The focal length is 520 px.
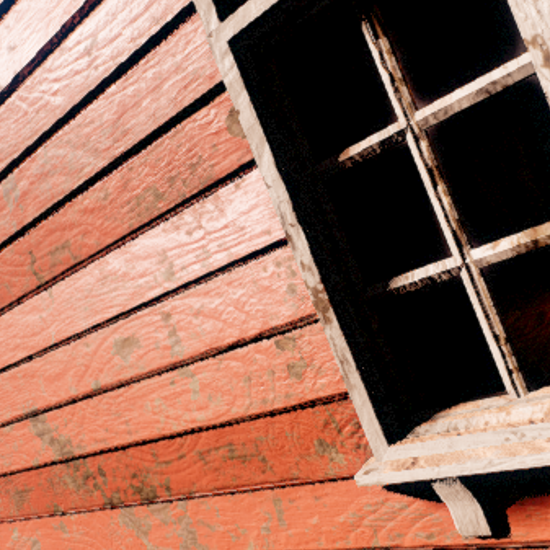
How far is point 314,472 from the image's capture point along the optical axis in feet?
4.78

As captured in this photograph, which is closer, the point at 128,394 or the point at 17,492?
the point at 128,394

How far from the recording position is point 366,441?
1334 millimetres

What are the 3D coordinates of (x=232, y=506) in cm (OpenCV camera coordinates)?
(-12, 73, 172)

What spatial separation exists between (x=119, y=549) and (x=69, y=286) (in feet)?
3.37

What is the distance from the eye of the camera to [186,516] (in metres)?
1.87

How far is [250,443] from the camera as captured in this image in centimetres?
160

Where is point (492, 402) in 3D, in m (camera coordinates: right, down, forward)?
(0.51, 0.30, 1.16)

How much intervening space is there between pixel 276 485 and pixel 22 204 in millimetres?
1328

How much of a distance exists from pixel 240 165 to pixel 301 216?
0.75 ft

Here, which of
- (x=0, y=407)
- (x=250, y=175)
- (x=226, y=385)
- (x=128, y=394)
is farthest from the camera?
(x=0, y=407)

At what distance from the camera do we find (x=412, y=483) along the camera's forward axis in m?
1.21

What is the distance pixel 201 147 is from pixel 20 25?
2.77 ft

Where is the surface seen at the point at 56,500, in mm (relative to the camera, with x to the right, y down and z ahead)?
(-870, 921, 2356)

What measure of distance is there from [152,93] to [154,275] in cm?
53

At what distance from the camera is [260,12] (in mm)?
1195

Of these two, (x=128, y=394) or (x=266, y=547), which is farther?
(x=128, y=394)

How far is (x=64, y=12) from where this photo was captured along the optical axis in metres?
1.65

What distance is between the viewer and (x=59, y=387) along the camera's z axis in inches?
84.5

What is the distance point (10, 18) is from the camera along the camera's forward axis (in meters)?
1.84

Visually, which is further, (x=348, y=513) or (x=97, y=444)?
(x=97, y=444)

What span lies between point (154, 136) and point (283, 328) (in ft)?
2.18

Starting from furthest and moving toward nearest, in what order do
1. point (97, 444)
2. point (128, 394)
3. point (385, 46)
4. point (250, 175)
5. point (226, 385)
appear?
1. point (97, 444)
2. point (128, 394)
3. point (226, 385)
4. point (250, 175)
5. point (385, 46)
